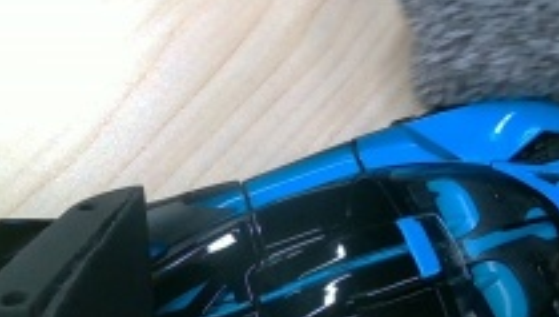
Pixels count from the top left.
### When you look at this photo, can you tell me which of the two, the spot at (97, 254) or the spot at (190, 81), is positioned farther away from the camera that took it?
the spot at (190, 81)

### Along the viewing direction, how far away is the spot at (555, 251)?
0.094 meters

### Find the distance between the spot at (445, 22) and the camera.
0.133 meters

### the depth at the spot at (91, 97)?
0.165 meters

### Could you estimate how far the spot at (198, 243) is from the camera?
0.095 meters

